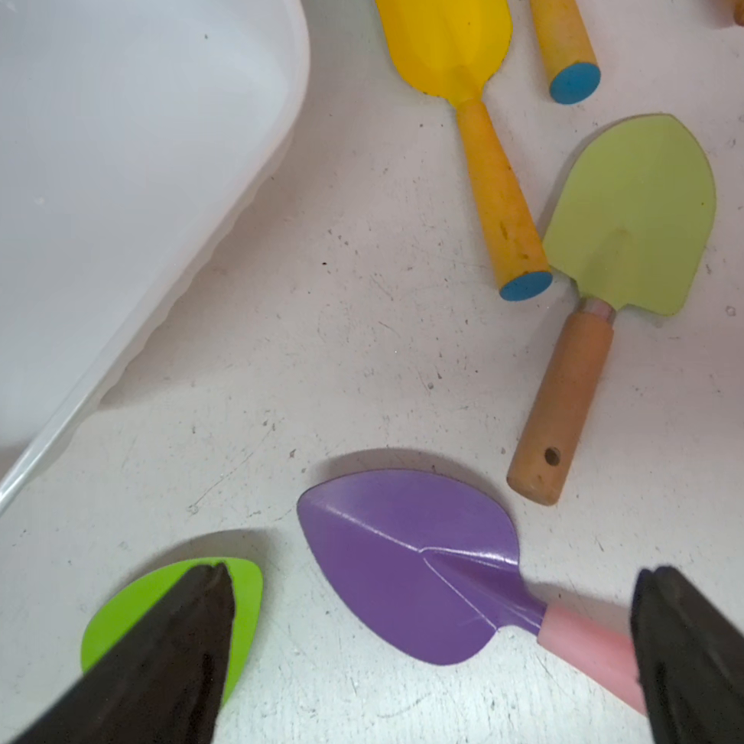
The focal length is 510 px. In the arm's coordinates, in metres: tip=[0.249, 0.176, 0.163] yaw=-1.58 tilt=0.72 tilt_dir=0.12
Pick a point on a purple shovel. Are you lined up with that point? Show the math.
Purple shovel: pixel (408, 554)
Spot straight below the gripper: (479, 508)
Gap right in the image: about -0.032 m
Gap up in the image: about -0.018 m
Image right, in the arm's axes = (cos(yaw), sin(yaw)) = (cos(-1.58), sin(-1.58)) = (-0.009, -1.000)
Image up, in the arm's axes = (-sin(yaw), cos(yaw)) = (1.000, -0.009)
Move = gap right * image right + gap up * image up = -0.032 * (-0.009, -1.000) + (-0.018) * (1.000, -0.009) = (-0.018, 0.032) m
New position = tip + move = (0.249, 0.176) + (-0.018, 0.032) = (0.231, 0.208) m
Length of the move = sqrt((-0.018)^2 + 0.032^2) = 0.037 m
Lined up (within 0.02 m)? 0.037 >= 0.02, so no
